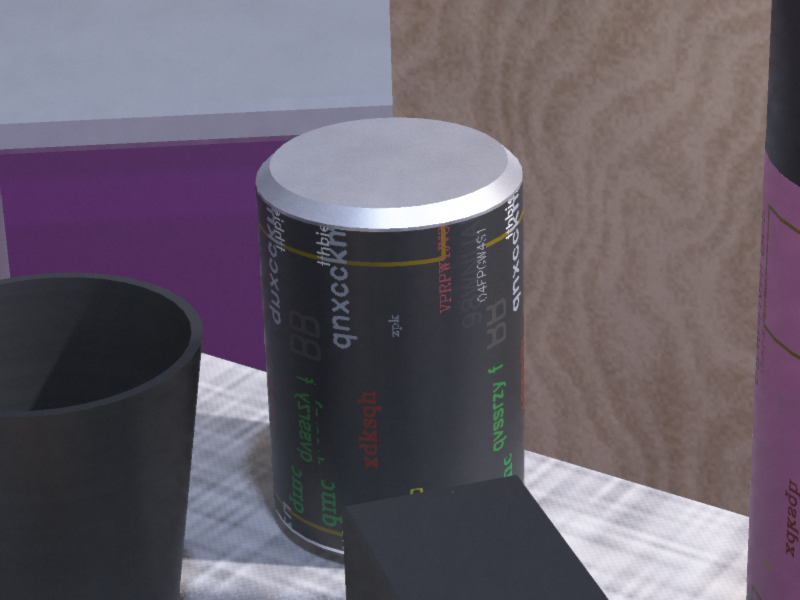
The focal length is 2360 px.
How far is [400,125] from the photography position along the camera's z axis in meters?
0.675

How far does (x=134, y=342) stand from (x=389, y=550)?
5.18 inches

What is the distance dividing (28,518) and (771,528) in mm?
184

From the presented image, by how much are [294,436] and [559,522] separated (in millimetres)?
84

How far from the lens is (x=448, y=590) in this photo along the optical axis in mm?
527

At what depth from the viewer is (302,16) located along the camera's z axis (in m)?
1.729

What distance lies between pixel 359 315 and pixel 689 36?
251 millimetres

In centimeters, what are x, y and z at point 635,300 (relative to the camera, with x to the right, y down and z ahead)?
(8.9, 0.0, 89.1)

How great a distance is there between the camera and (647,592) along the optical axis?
65.2 centimetres

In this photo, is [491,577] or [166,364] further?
[166,364]

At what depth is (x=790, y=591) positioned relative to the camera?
553 mm

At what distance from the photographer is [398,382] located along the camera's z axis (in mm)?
639

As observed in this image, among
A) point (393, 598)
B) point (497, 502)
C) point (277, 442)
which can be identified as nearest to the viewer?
point (393, 598)

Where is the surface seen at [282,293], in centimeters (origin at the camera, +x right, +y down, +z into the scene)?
(-3.2, -0.2, 64.4)

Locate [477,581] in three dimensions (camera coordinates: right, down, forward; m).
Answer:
(0.017, 0.063, 0.530)

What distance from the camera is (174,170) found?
267.7cm

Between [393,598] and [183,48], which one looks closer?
[393,598]

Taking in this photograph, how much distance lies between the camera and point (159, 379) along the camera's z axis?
589 millimetres

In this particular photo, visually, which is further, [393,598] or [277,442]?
[277,442]

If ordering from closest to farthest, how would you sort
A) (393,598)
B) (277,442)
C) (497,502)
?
1. (393,598)
2. (497,502)
3. (277,442)

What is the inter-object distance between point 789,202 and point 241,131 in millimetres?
1082

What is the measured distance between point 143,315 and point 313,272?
0.160 ft

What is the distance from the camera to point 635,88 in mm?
855
